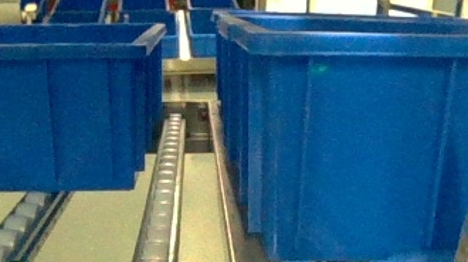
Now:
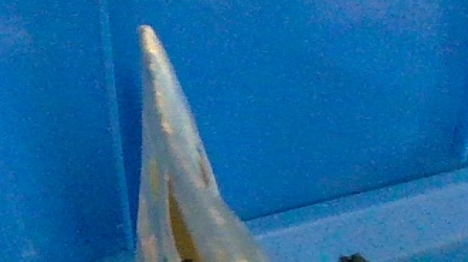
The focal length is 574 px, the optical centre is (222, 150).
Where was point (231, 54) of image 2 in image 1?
out of view
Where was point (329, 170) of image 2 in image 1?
out of view
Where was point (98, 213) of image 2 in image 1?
[413, 217]
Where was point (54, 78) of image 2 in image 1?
[412, 134]
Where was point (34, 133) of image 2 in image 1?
[394, 162]
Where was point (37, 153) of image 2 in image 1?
[392, 173]
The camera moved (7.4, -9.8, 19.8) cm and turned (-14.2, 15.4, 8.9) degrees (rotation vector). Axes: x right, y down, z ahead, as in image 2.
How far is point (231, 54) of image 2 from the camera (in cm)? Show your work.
Same point in image 1: out of view, so can't triangulate
Estimated depth ≈ 23.1 cm
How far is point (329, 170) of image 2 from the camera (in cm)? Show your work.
Same point in image 1: out of view, so can't triangulate
Estimated depth ≈ 28.2 cm
